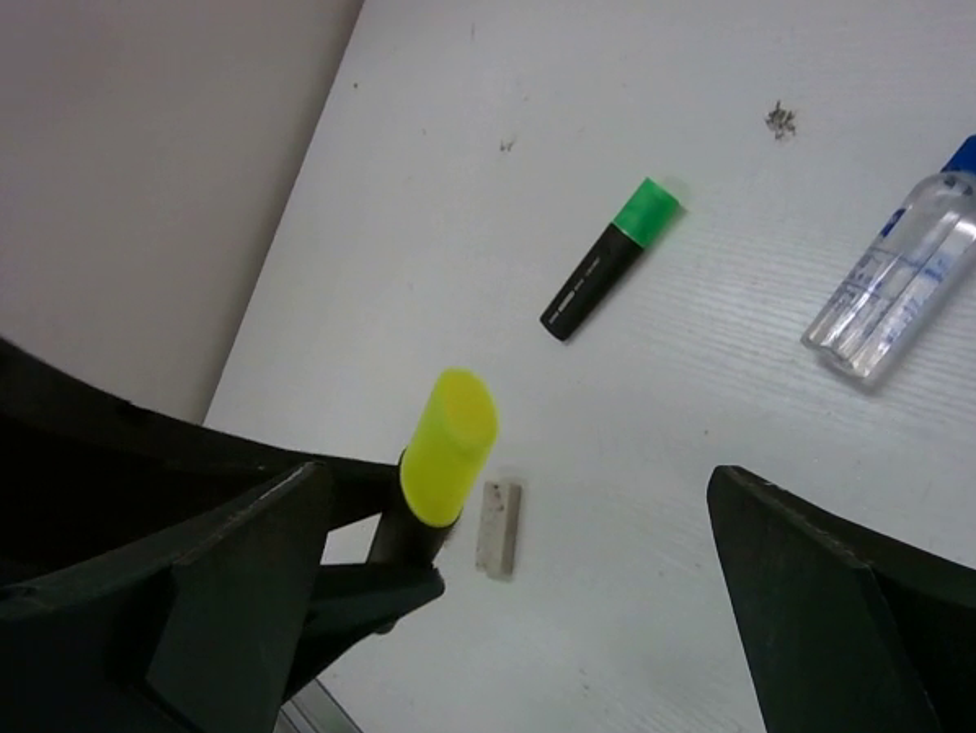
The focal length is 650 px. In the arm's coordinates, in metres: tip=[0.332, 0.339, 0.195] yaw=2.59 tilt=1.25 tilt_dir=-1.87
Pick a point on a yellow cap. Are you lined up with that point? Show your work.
Yellow cap: at (444, 457)
Spot straight below the gripper: (776, 534)
Gap right in the image ≈ -0.013 m
Gap up in the image ≈ 0.005 m
Image right, in the arm's axes = (cos(yaw), sin(yaw)) = (cos(2.59), sin(2.59)) = (-0.852, 0.524)
Image up, in the arm's axes = (-sin(yaw), cos(yaw)) = (-0.524, -0.852)
Move = gap right · image right + gap up · image up = -0.013 · (-0.852, 0.524) + 0.005 · (-0.524, -0.852) = (0.008, -0.011) m
New position = tip + move = (0.332, 0.339) + (0.008, -0.011) = (0.340, 0.328) m
Distance to move = √(0.008² + (-0.011)²) = 0.014 m
Lined up (within 0.02 m)? 0.014 < 0.02, so yes
